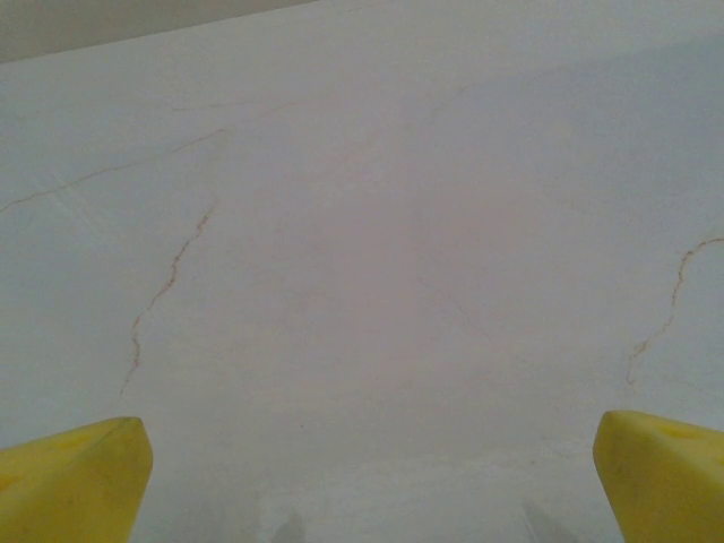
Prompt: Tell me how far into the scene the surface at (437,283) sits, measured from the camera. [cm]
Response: 17.6 cm

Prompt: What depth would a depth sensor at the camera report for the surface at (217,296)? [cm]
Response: 18.6 cm

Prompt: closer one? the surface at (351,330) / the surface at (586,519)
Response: The surface at (586,519)

